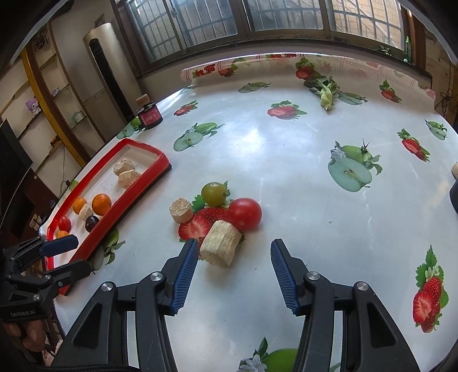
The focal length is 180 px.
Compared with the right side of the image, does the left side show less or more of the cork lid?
more
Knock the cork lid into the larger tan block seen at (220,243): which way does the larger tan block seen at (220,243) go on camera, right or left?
right
